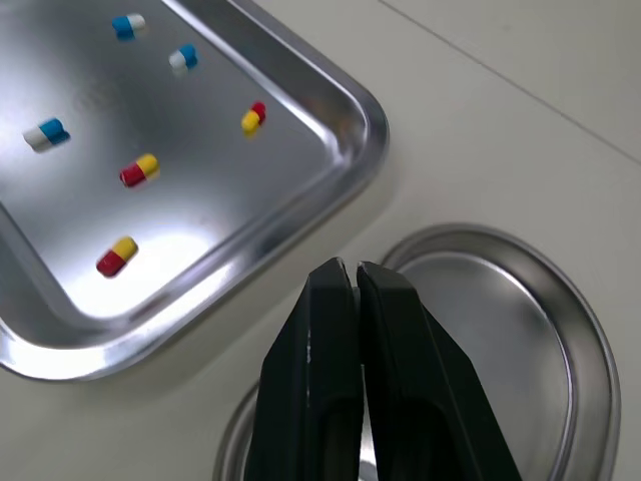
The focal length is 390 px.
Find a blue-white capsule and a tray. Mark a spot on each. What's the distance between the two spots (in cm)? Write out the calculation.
Blue-white capsule: pixel (50, 132), depth ~ 21.1 cm
Tray: pixel (230, 197), depth ~ 20.6 cm
Offset in the image plane ~ 10.6 cm
Depth offset = 21.1 - 20.6 = 0.5 cm
Straight-line distance = sqrt(offset in the image plane**2 + depth offset**2) = sqrt(10.6**2 + 0.5**2) = 10.6 cm
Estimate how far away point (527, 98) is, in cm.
26.2
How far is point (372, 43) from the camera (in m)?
0.28
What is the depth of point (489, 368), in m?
0.18
